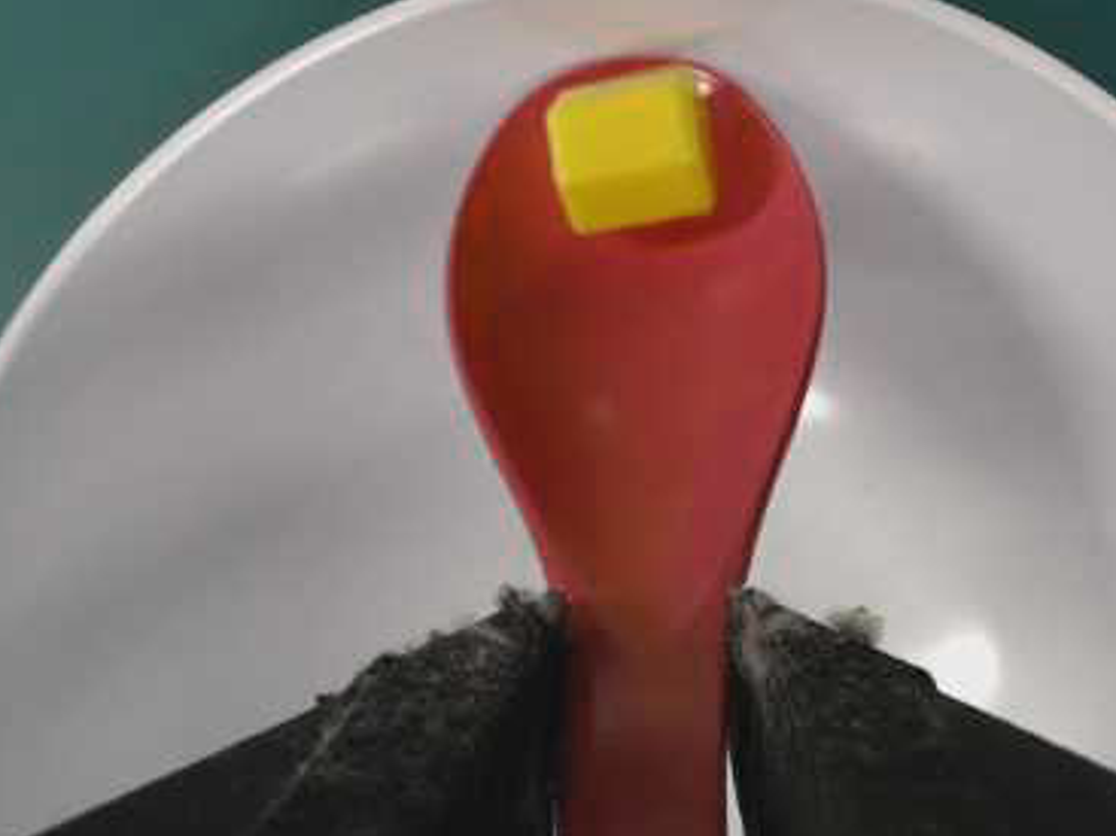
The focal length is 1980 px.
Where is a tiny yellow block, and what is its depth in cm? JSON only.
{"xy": [627, 138], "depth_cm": 19.7}
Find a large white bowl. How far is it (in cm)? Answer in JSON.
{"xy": [1090, 463], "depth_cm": 22.0}
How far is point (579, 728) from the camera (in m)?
0.151
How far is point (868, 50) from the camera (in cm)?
20.8
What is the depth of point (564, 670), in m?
0.155
